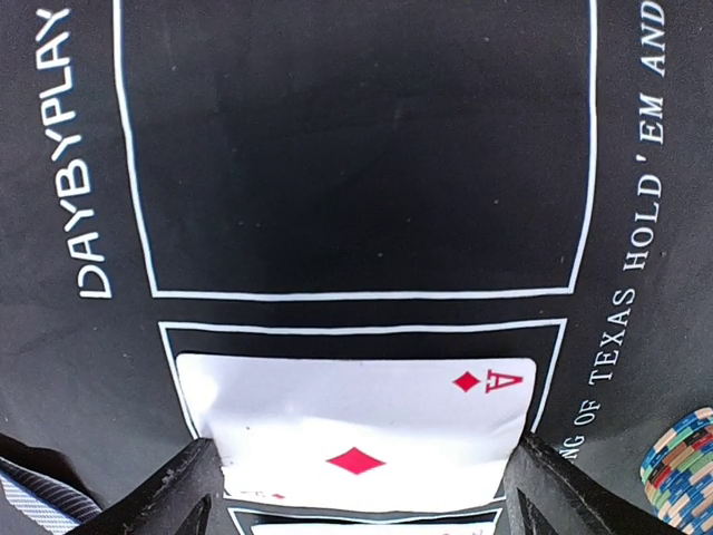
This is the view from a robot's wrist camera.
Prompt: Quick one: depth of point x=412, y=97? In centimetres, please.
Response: 6.2

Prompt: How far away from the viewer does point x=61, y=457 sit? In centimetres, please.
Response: 10.8

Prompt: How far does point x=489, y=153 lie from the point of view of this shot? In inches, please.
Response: 2.6

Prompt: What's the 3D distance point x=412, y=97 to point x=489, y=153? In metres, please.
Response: 0.017

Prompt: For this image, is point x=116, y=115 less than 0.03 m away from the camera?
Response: nope

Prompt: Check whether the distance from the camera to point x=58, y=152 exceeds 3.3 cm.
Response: yep

